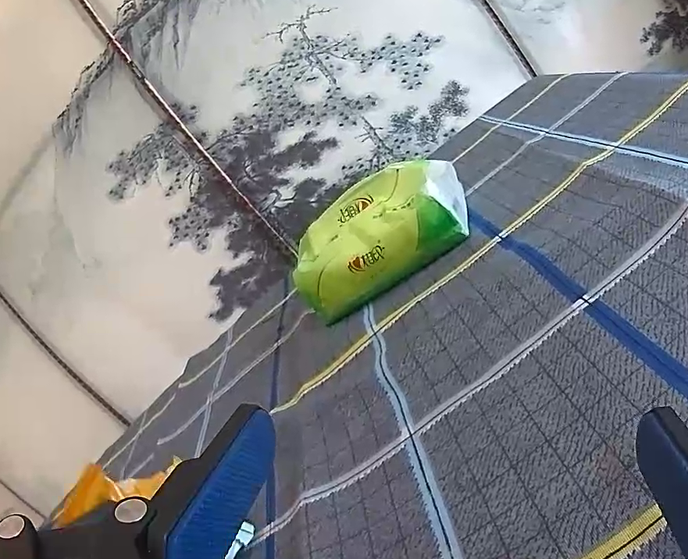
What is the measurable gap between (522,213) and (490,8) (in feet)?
1.842

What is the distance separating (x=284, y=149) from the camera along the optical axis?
0.708 m

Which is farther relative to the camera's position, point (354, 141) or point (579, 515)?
point (354, 141)

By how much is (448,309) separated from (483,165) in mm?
202

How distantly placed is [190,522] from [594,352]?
163 millimetres

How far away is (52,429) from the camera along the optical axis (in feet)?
2.851

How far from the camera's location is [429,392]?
23.6cm

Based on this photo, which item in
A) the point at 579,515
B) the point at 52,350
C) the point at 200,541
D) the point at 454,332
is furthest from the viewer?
the point at 52,350

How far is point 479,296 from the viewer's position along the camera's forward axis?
267 mm

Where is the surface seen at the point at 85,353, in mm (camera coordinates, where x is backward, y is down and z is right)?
(-811, 135, -497)

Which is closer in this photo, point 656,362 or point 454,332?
point 656,362

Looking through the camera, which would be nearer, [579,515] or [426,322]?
[579,515]

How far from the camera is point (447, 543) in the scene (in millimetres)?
158

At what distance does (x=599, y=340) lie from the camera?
6.96 inches

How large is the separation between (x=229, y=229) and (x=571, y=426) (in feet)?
2.139

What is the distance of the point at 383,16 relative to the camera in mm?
664

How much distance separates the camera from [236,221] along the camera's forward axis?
735 mm

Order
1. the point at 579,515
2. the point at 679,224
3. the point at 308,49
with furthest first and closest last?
1. the point at 308,49
2. the point at 679,224
3. the point at 579,515

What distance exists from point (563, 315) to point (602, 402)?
0.058 m

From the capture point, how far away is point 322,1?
2.114 ft

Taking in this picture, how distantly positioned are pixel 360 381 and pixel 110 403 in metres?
0.763

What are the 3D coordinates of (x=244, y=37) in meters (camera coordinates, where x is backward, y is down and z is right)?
(-0.647, -0.355, -0.164)

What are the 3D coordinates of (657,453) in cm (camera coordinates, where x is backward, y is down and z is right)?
(-8.2, 3.8, 6.5)
